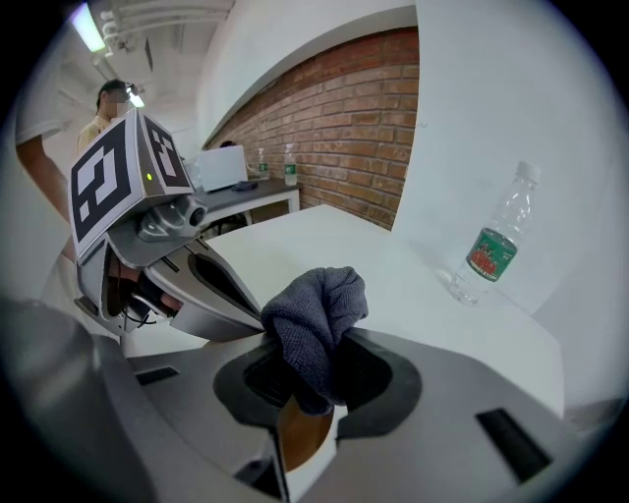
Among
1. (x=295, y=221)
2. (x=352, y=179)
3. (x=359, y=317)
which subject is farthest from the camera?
(x=352, y=179)

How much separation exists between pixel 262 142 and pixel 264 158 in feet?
0.41

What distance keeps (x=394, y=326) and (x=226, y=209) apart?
2.639 feet

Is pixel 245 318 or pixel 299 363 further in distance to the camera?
pixel 245 318

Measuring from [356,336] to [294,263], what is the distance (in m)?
0.20

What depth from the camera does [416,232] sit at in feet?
1.01

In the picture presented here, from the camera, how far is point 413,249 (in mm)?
305

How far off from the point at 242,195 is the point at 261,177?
1.348 feet

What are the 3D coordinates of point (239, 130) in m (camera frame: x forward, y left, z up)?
(1.178, 0.833, 1.285)

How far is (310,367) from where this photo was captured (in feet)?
0.25

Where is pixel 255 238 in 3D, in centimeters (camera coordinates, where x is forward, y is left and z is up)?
(33.3, 15.1, 3.5)

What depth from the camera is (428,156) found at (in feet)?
0.75

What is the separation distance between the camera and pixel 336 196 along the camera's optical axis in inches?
26.96

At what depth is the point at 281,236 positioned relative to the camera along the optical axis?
0.34 metres

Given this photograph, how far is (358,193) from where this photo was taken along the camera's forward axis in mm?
590

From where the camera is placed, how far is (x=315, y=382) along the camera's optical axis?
0.247 feet

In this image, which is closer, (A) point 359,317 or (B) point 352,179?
(A) point 359,317
